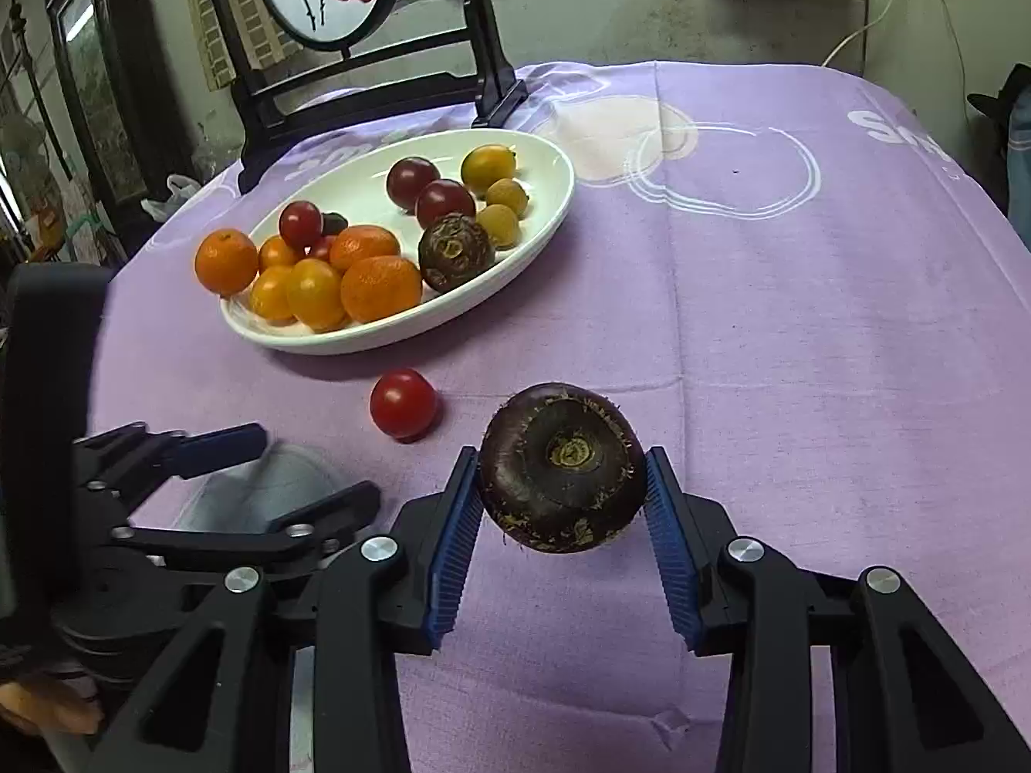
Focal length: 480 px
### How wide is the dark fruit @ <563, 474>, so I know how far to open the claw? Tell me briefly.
Just about 1.6 in.

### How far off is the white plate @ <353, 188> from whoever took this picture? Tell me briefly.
It's roughly 14.5 in from the lens.

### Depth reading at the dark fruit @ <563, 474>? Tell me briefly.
Roughly 4.3 in.

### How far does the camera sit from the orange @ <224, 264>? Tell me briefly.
The depth is 9.3 in.

